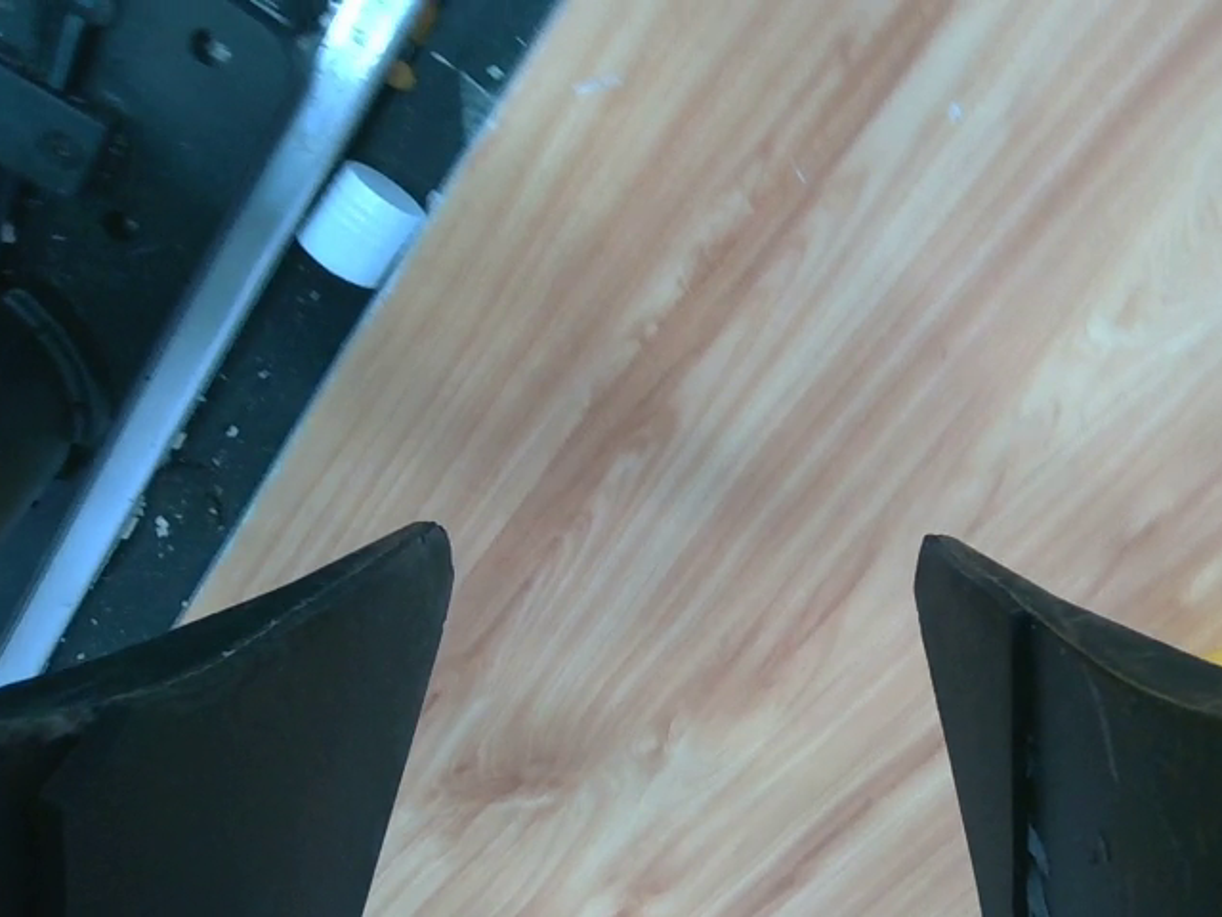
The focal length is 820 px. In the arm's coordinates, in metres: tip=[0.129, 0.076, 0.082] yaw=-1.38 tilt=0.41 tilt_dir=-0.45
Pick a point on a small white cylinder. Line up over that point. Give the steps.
Small white cylinder: pixel (363, 224)
Going straight down, the gripper lands at: (617, 375)
Gap right in the image ≈ -0.053 m
Gap up in the image ≈ 0.043 m
Image right, in the arm's axes = (cos(yaw), sin(yaw)) = (cos(-1.38), sin(-1.38)) = (0.190, -0.982)
Image up, in the arm's axes = (-sin(yaw), cos(yaw)) = (0.982, 0.190)
Move = gap right × image right + gap up × image up = -0.053 × (0.190, -0.982) + 0.043 × (0.982, 0.190) = (0.032, 0.060) m
Target = tip + move = (0.129, 0.076) + (0.032, 0.060) = (0.161, 0.136) m
Length of the move = √(0.032² + 0.060²) = 0.068 m
Already lined up (within 0.02 m)? 0.068 ≥ 0.02, so no
